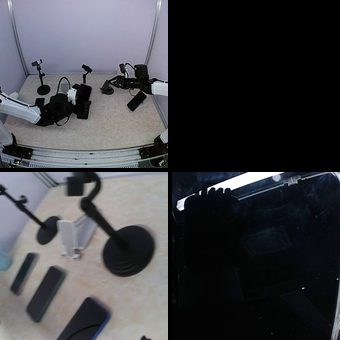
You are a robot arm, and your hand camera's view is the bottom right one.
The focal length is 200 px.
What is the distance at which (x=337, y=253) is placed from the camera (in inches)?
2.68

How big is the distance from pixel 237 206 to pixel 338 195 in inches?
1.44

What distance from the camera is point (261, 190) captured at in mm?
60

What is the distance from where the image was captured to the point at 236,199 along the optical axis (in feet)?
0.195

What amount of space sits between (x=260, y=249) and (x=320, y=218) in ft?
0.078

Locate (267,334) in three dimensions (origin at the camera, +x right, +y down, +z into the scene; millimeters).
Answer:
(4, 29, 69)

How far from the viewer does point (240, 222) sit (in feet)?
0.201

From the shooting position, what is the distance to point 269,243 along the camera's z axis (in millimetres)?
64

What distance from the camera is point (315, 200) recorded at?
0.064 m

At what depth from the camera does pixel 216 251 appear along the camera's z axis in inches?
2.43

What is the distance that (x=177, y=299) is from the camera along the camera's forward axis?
0.200 feet

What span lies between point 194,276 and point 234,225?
2.1cm

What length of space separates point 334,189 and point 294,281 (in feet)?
0.118

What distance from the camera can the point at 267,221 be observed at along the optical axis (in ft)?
0.206

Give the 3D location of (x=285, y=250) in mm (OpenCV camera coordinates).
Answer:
(10, -2, 66)

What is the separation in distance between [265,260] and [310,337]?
1.46 inches

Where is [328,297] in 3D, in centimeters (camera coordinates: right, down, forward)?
(2.7, 1.6, 7.0)
